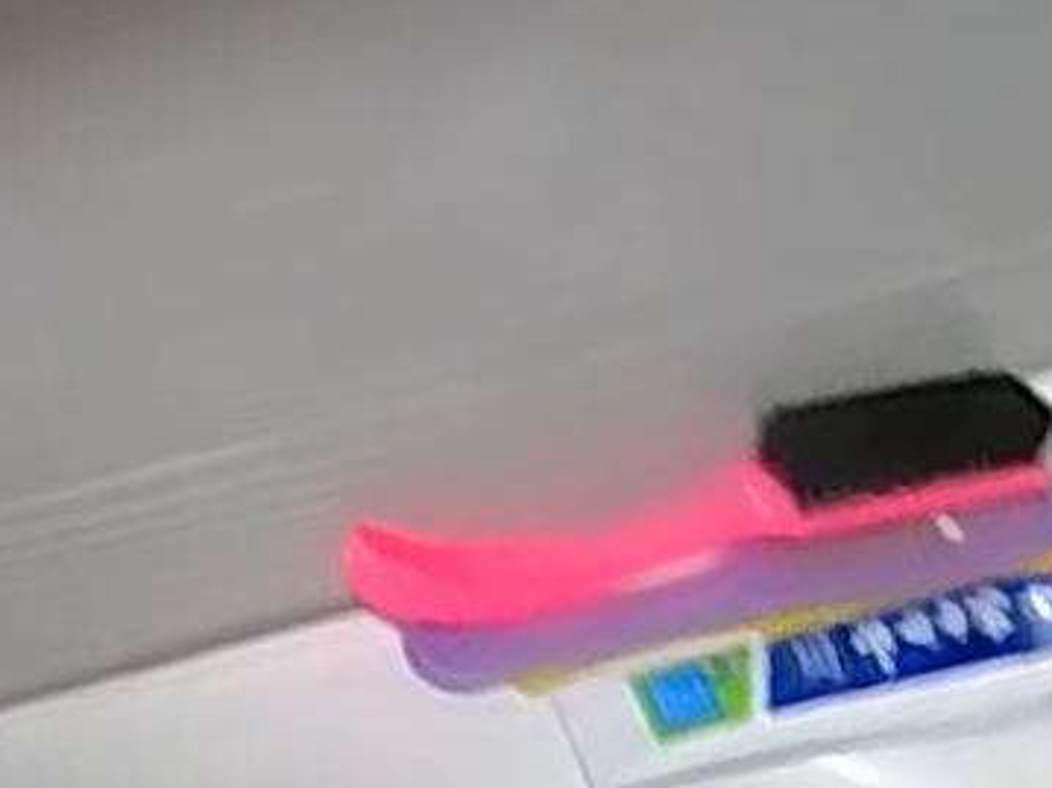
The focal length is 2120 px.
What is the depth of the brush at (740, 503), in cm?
64.3
